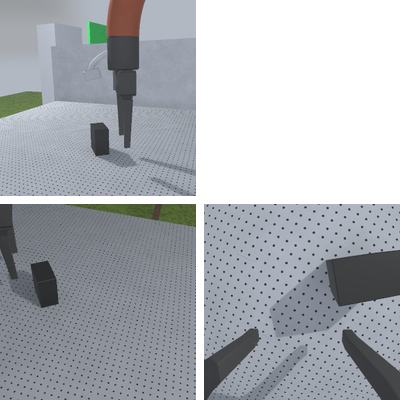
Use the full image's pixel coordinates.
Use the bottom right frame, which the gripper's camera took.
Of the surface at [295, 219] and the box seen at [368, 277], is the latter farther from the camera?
no

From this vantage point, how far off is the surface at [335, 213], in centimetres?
17.6 centimetres

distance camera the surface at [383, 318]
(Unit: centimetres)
20.1 centimetres

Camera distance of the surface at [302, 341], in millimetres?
215 millimetres

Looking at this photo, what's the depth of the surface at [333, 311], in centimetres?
20.3 centimetres

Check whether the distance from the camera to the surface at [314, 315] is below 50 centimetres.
yes

